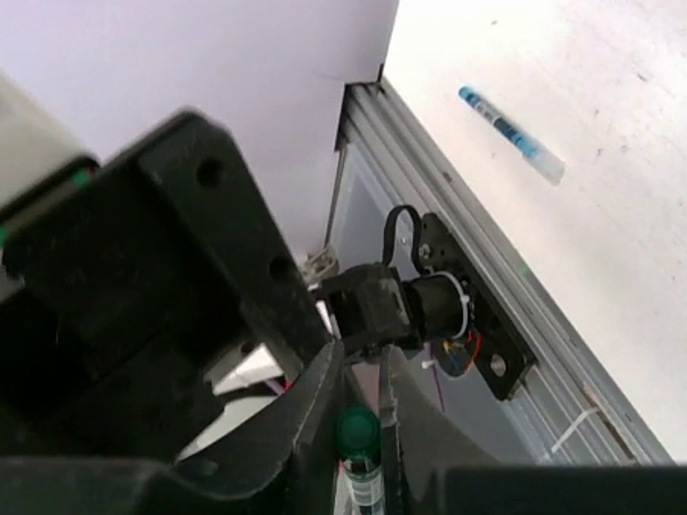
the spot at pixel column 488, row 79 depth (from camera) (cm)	50.5
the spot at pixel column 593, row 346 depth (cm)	42.7
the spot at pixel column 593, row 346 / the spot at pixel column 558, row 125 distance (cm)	16.5
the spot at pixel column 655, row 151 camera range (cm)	35.8
